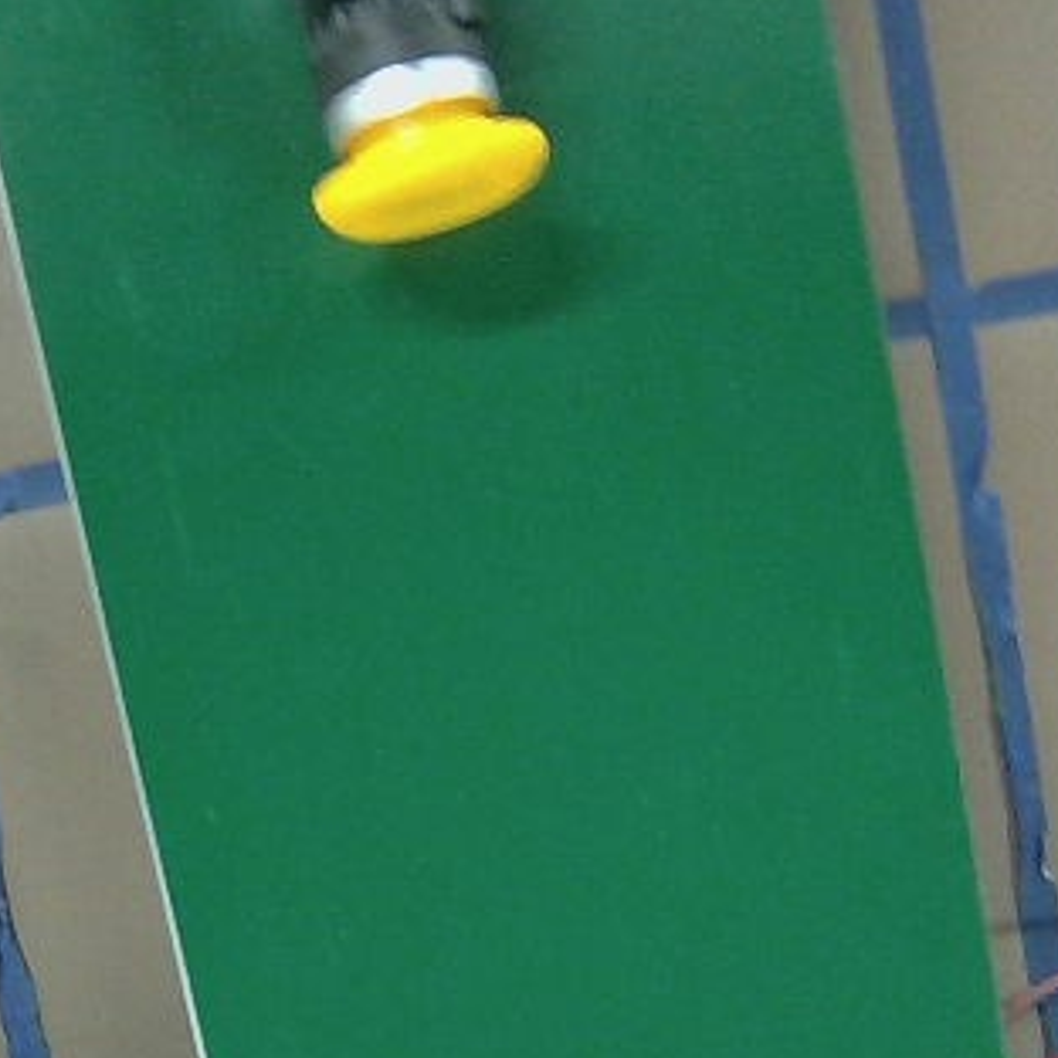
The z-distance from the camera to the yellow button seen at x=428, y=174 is 0.24 meters.
